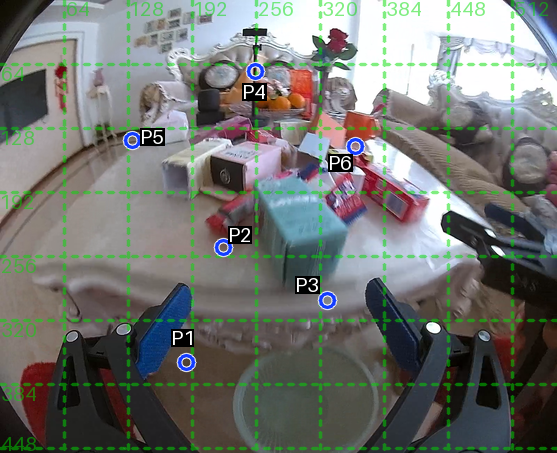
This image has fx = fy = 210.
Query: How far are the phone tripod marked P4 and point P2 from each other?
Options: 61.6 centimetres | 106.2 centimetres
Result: 61.6 centimetres
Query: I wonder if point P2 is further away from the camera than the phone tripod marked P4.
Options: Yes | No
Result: No
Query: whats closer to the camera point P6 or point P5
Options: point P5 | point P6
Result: point P6
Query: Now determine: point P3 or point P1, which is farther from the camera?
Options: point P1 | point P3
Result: point P1
